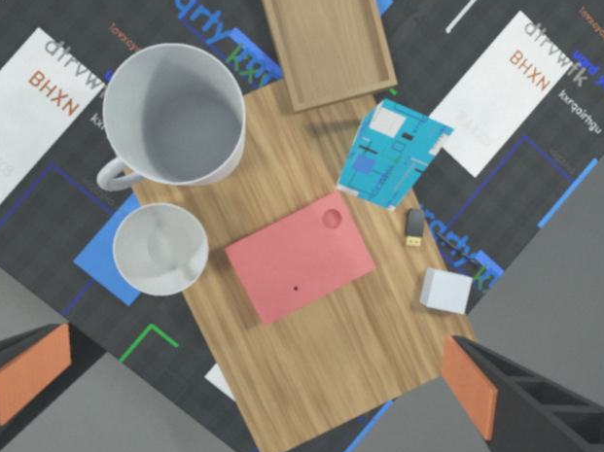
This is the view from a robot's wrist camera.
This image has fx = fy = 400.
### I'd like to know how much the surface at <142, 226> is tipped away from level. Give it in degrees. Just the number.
50

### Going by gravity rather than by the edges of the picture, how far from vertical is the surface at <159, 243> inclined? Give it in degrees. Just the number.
90

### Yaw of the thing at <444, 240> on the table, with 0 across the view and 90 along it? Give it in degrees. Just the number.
38

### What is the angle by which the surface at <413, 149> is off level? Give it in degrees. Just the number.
45

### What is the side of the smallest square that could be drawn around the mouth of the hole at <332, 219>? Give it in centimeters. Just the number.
2

